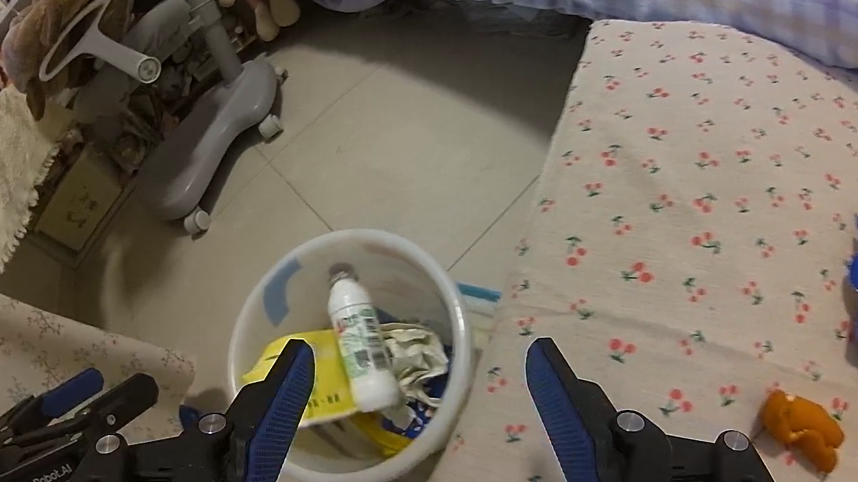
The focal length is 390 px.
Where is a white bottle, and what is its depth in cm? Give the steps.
Position in the image: (350, 307)
Opposite edges: (338, 343), (380, 331)
Size in pixels = √((380 - 338)² + (343 - 331)²) = 44 px
Real size ≈ 3.5 cm
Distance = focal length · real size / size in pixels = 390 · 3.5 / 44 = 31.0 cm
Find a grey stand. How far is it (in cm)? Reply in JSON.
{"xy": [173, 178], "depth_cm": 89.3}
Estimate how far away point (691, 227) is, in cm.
19.1
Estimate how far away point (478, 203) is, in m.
0.648
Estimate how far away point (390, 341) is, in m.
0.314
